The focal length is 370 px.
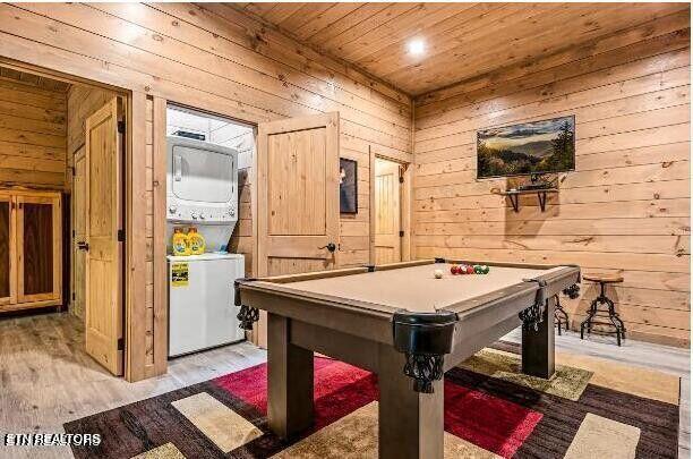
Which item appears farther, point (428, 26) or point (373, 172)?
point (373, 172)

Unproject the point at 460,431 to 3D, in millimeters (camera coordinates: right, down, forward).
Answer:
(579, 1025, 1898)

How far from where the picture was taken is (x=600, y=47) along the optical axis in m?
3.74

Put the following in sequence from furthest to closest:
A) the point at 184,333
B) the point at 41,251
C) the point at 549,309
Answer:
the point at 41,251
the point at 184,333
the point at 549,309

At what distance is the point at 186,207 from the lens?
332 centimetres

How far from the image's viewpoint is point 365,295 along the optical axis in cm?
165

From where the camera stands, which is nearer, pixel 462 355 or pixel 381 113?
pixel 462 355

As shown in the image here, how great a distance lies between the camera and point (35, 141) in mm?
4855

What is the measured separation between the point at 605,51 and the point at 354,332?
409cm

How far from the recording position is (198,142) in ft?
11.3

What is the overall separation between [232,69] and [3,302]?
3707 millimetres

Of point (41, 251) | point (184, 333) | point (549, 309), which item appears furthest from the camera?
point (41, 251)

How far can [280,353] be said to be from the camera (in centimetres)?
185

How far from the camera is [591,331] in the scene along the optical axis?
378 cm

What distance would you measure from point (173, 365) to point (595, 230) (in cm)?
409

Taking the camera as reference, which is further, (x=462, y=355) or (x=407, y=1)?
(x=407, y=1)

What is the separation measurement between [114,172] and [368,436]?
8.00 ft

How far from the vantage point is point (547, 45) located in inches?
152

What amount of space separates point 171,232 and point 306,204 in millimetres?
1328

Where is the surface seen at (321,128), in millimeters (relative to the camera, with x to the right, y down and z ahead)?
(-218, -863, 3197)

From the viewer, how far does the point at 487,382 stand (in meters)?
2.50

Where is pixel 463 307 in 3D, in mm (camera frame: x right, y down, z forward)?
(406, 271, 1294)

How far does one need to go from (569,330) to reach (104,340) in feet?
14.0
